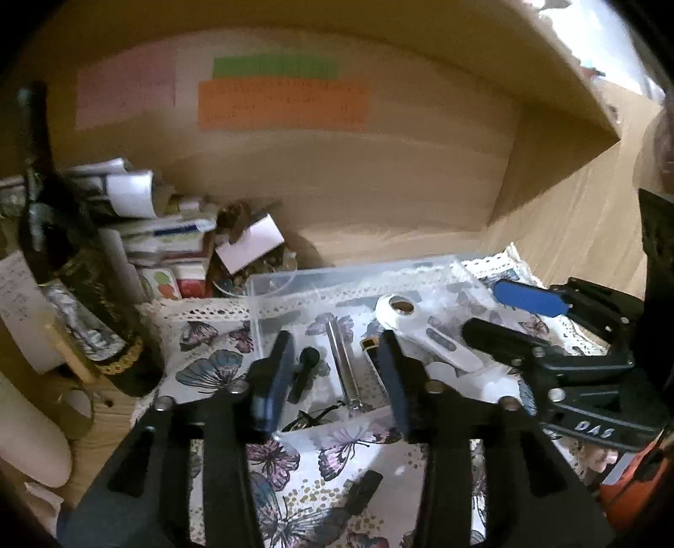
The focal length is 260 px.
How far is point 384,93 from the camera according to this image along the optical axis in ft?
0.901

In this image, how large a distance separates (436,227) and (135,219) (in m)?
0.457

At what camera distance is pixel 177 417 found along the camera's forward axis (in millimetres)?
61

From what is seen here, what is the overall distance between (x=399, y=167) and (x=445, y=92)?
0.144 meters

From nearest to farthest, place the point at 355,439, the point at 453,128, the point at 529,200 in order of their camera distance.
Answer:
the point at 355,439 → the point at 453,128 → the point at 529,200

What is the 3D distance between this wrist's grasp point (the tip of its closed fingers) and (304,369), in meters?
0.124

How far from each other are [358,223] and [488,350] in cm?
29.9

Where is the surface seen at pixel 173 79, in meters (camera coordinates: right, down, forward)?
(-0.183, -0.214, 0.183)

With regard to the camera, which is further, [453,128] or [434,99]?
[453,128]

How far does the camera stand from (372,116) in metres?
0.292

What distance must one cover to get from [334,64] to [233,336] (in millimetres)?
336

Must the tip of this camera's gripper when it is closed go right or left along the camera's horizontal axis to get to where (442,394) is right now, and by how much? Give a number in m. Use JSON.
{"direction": "right", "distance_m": 0.034}

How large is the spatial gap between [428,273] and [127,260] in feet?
1.287

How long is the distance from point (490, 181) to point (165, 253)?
0.524 metres

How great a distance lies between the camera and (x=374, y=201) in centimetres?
37.6

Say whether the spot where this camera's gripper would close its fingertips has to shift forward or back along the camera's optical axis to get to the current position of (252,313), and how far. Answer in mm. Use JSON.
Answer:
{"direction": "forward", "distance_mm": 76}

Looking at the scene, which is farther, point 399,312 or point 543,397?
point 399,312

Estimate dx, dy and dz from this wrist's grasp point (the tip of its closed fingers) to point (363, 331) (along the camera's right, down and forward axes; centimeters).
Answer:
(3.1, 3.6, 16.9)

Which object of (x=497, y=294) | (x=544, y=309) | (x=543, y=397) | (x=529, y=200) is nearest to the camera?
(x=543, y=397)

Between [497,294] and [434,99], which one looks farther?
[434,99]

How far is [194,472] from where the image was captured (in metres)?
0.142

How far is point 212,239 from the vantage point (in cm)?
25.2

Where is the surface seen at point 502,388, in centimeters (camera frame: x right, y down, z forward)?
(19.9, 14.0, 24.2)

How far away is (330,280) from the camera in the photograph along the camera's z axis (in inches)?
11.63

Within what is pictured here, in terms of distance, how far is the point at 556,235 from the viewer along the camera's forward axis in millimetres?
325

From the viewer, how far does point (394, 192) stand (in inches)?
14.83

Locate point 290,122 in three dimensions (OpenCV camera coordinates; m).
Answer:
(-0.056, -0.179, 0.269)
